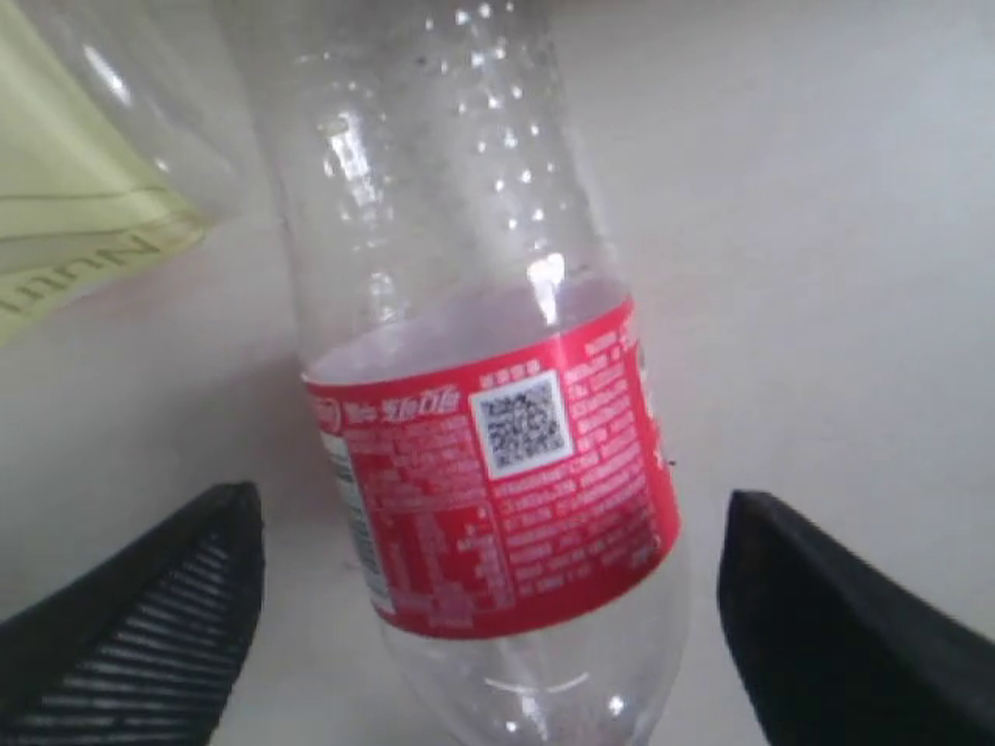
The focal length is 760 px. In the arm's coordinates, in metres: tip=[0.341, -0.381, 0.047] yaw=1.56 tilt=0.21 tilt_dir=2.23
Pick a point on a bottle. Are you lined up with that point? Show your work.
Bottle: pixel (474, 376)
Going straight down, the gripper lands at: (503, 538)
Offset right in the picture ≈ -0.004 m
Offset up in the picture ≈ 0.026 m
Picture right, in the arm's axes = (cos(yaw), sin(yaw)) = (cos(1.56), sin(1.56)) = (0.011, 1.000)
Picture up, in the arm's axes = (-sin(yaw), cos(yaw)) = (-1.000, 0.011)
Move = offset right × picture right + offset up × picture up = -0.004 × (0.011, 1.000) + 0.026 × (-1.000, 0.011) = (-0.026, -0.004) m
New position = tip + move = (0.341, -0.381) + (-0.026, -0.004) = (0.315, -0.385) m
Length of the move = √((-0.026)² + (-0.004)²) = 0.026 m
Lined up (within 0.02 m)? 0.026 ≥ 0.02, so no
